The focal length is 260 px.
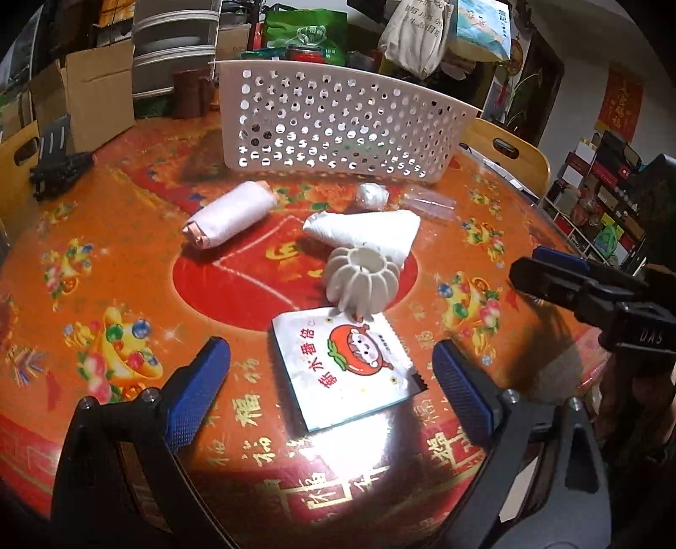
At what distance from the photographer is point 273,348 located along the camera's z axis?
0.429 feet

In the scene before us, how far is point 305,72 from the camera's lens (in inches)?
6.86

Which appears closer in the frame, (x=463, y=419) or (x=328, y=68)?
(x=463, y=419)

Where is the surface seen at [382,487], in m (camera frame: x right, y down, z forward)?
(0.024, 0.101, 0.086)

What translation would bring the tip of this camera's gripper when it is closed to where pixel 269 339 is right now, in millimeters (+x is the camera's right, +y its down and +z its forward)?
(-33, 4, 4)

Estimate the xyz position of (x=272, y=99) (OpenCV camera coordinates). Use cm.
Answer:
(-5.1, -14.6, 18.9)

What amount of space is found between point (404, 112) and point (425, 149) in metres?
0.057

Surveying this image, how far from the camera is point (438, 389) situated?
0.414 feet

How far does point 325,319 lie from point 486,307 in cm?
13.2

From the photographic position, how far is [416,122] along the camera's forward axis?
0.230 m

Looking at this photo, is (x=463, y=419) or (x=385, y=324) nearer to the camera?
(x=463, y=419)

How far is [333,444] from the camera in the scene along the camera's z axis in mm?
100

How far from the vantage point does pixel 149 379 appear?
10.1 centimetres

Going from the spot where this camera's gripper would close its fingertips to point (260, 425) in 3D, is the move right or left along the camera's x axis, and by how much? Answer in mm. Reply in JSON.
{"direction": "left", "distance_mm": 32}

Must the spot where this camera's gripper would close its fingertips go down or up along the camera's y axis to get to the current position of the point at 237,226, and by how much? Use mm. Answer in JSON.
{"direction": "up", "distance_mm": 63}

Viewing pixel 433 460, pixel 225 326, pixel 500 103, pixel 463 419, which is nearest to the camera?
pixel 463 419

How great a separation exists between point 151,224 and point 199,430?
0.170 meters

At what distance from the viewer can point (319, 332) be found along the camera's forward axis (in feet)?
0.416

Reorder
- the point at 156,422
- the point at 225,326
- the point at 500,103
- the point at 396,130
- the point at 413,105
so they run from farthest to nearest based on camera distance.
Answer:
the point at 500,103 → the point at 396,130 → the point at 413,105 → the point at 225,326 → the point at 156,422

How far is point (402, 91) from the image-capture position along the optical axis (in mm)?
200

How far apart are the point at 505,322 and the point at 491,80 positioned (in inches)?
94.17

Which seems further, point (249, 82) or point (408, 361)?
point (249, 82)

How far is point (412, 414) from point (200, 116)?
60.1cm

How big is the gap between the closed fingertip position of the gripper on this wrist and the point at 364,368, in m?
0.025

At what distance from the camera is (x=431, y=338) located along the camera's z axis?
15.1 centimetres

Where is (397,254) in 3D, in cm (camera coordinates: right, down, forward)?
(4.2, -0.9, 16.3)

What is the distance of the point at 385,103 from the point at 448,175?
0.701 feet
